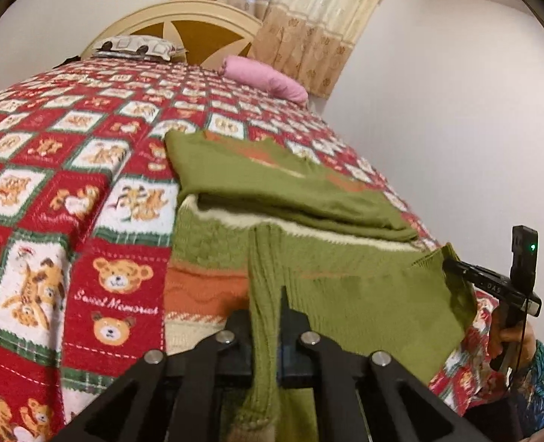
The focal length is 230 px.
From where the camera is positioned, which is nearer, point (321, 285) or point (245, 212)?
point (321, 285)

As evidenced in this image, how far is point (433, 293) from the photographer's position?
9.30 inches

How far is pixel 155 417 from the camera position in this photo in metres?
0.04

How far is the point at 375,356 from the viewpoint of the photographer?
0.06 meters

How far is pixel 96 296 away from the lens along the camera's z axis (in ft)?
0.34

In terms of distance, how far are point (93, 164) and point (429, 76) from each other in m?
2.18

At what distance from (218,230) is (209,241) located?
0.02 meters

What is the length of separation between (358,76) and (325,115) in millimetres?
525

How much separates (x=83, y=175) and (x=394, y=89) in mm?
2288

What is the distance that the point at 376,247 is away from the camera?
282 millimetres

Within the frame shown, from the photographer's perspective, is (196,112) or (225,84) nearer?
(196,112)

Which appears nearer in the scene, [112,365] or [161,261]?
[112,365]

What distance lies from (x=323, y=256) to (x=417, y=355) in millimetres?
140

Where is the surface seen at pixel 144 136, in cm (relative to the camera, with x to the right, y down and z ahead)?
(-18.5, -12.6, 28.5)

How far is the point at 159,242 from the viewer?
0.16 meters

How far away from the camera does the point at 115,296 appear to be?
0.11 metres

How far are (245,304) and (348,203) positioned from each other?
0.24 meters

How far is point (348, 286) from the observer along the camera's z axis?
194 millimetres

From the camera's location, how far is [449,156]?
1198 millimetres

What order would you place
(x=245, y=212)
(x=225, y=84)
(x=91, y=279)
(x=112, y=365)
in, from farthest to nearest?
(x=225, y=84), (x=245, y=212), (x=91, y=279), (x=112, y=365)

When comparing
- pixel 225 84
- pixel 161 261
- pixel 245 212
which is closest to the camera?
pixel 161 261

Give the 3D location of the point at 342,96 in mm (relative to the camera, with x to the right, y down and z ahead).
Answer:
(652, -1155, 1837)

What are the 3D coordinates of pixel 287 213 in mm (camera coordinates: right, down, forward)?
(16, -8, 234)
